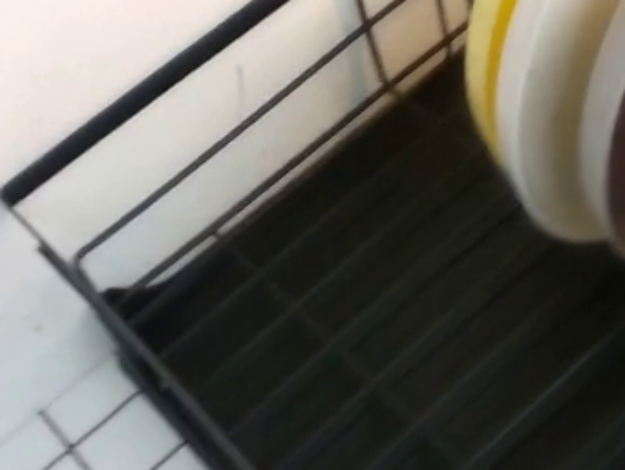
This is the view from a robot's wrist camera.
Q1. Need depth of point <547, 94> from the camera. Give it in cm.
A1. 44.3

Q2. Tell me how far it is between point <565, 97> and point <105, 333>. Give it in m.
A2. 0.278

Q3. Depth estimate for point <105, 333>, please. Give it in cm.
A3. 59.3

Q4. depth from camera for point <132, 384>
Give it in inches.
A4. 23.6

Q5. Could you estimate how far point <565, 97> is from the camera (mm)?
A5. 449

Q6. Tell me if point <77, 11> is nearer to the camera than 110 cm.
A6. Yep.

